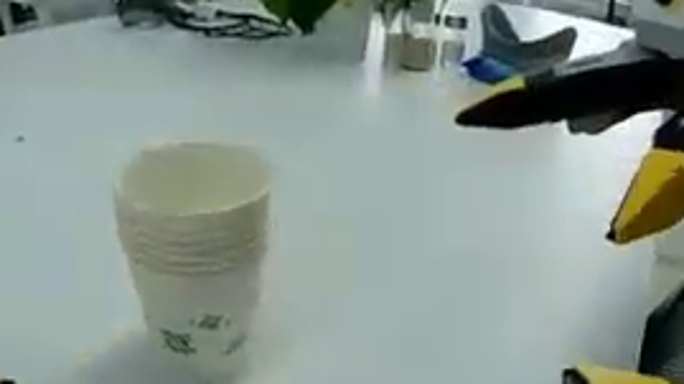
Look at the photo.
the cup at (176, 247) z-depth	8.6 in
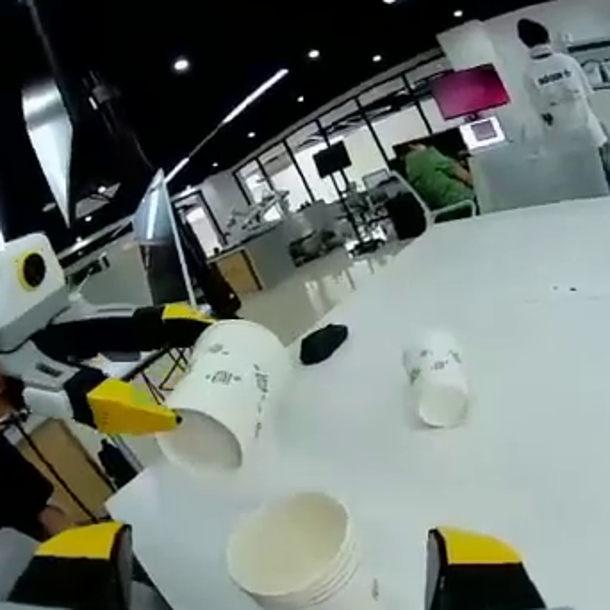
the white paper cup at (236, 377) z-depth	8.4 in
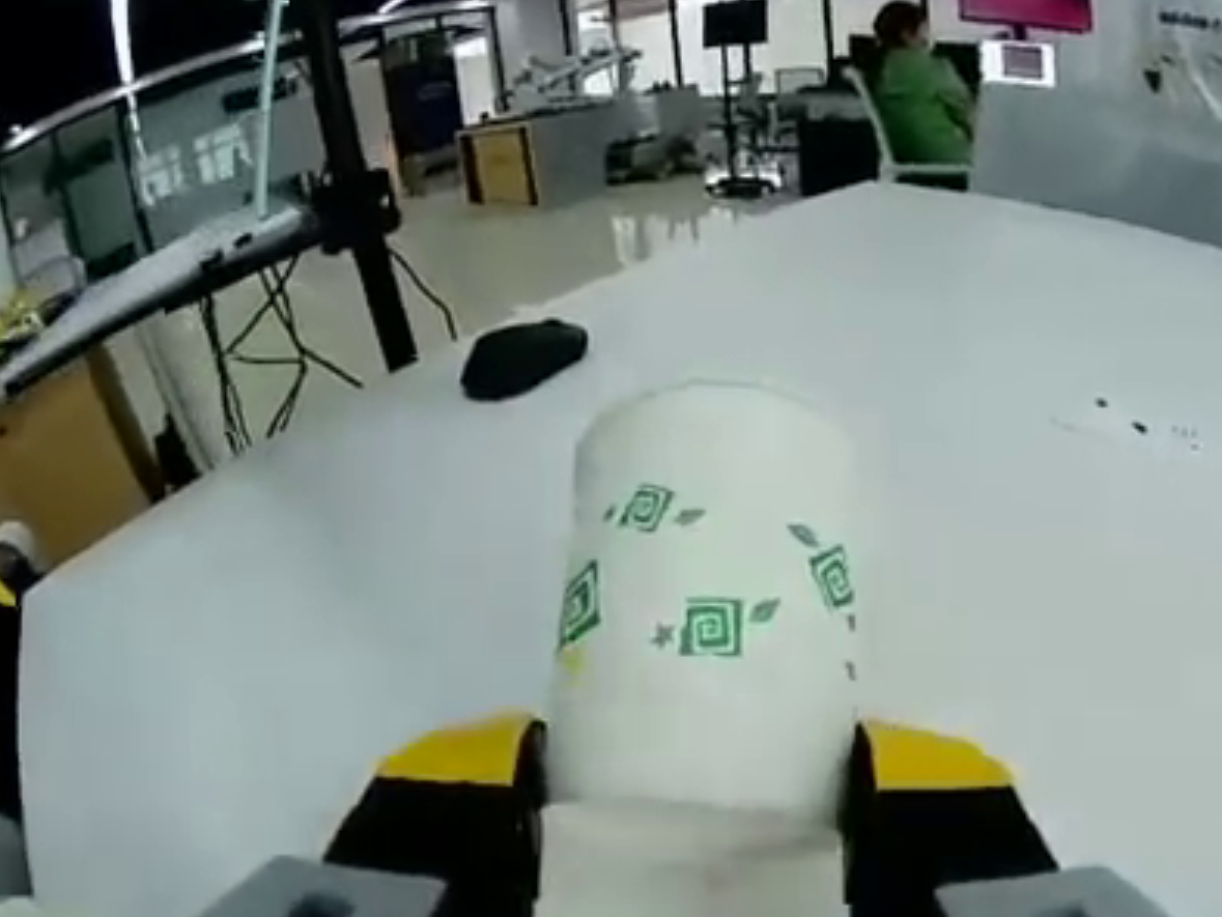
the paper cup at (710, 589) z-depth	4.0 in
